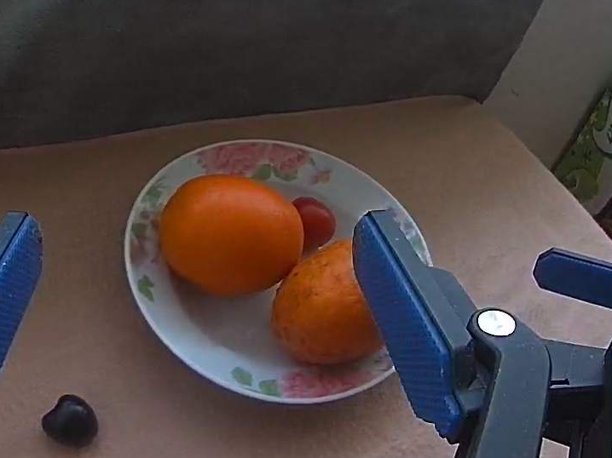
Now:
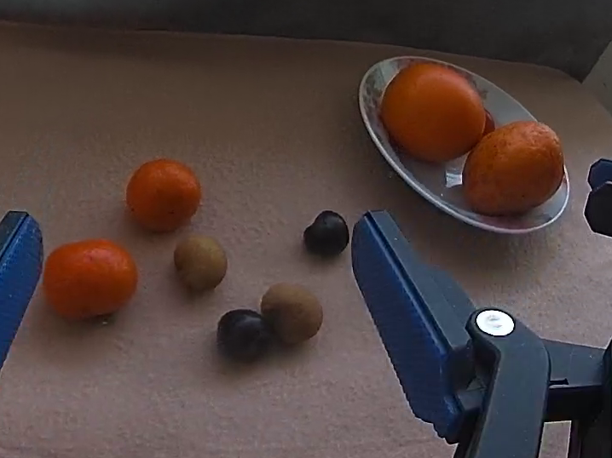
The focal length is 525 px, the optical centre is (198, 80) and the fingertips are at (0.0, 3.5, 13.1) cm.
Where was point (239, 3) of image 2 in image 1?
out of view
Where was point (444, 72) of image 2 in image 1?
[233, 186]
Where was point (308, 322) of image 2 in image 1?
out of view
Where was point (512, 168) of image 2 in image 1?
[320, 324]
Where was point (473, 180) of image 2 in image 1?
[277, 330]
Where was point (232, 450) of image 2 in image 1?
out of view
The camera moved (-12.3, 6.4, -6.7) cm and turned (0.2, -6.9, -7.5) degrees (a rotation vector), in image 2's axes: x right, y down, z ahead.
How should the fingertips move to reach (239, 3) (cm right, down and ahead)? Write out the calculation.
In image 1: out of view, so can't triangulate
Depth ≈ 36.8 cm
Right of the camera = (x − centre x) × depth ÷ focal length = (239 − 198) × 36.8 ÷ 525 = 2.9 cm
Down from the camera = (y − centre y) × depth ÷ focal length = (3 − 80) × 36.8 ÷ 525 = -5.4 cm
Offset = (right, down, depth) − fingertips = (2.9, -5.4, 36.8) − (0.0, 3.5, 13.1) = (2.9, -8.9, 23.7) cm
Between the fingers? no
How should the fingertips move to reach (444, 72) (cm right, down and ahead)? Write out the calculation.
In image 1: (233, 186)
Lens distortion: too large to triangulate
Depth ≈ 32.0 cm
Right of the camera ≈ 16.3 cm
Down from the camera ≈ -0.5 cm
Offset = (right, down, depth) − fingertips = (16.3, -0.5, 32.0) − (0.0, 3.5, 13.1) = (16.3, -4.0, 18.9) cm
Between the fingers? no
